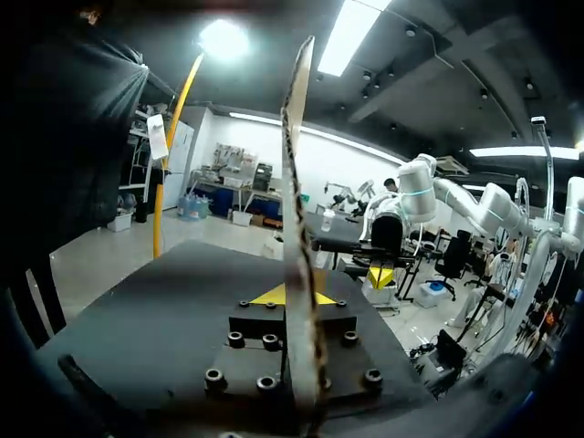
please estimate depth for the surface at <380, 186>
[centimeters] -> About 499.7 centimeters.
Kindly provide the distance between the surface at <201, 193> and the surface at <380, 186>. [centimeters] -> Straight line: 474.3 centimeters.
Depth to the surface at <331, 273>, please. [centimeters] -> Somewhere near 71.8 centimeters.
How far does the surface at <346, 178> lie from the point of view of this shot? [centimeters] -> That's 489.7 centimeters.
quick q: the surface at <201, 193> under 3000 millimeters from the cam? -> Nope.
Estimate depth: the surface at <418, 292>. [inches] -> Looks like 80.1 inches.
